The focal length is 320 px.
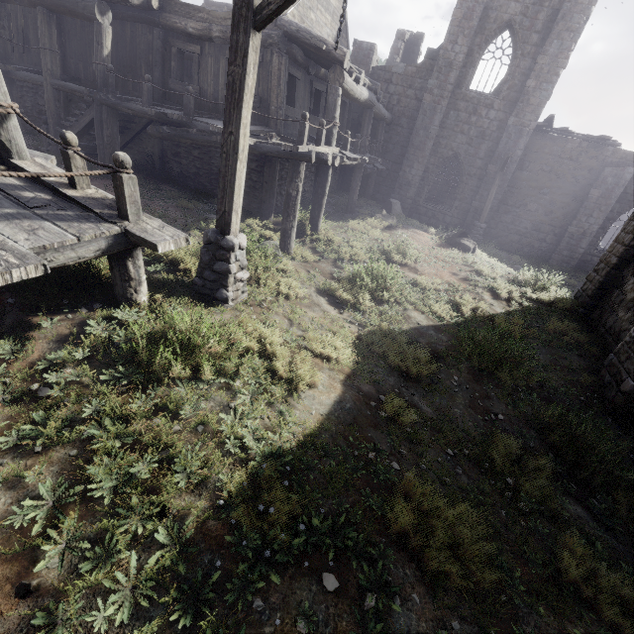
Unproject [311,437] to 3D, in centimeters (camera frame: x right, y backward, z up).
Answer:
(-6, -363, -138)

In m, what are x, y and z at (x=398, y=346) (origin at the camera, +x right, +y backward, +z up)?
(1.78, -6.89, -0.64)

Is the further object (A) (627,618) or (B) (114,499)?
(A) (627,618)

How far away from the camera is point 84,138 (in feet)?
44.7

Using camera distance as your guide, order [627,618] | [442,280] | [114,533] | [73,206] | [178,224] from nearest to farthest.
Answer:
1. [114,533]
2. [627,618]
3. [73,206]
4. [178,224]
5. [442,280]

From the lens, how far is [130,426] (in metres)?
3.02

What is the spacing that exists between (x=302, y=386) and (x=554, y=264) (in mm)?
20341

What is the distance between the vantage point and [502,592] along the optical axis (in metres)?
2.81

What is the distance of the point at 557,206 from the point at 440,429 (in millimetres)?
19084

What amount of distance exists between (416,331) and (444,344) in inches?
26.8

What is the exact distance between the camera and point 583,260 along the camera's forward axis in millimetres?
18406

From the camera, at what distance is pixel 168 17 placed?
1065 cm

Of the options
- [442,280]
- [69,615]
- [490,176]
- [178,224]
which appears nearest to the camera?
[69,615]

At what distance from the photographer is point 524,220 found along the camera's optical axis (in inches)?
733

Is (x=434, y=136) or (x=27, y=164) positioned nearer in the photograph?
(x=27, y=164)

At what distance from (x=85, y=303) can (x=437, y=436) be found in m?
5.46

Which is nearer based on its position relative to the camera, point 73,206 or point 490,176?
point 73,206

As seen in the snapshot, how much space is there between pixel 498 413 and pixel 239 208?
590cm

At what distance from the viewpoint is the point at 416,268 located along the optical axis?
36.1 ft

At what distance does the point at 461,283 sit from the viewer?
10.2 meters

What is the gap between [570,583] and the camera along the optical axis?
306 centimetres

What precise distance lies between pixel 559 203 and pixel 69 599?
2326 centimetres

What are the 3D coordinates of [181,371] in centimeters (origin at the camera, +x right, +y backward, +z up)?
(-165, -387, -67)
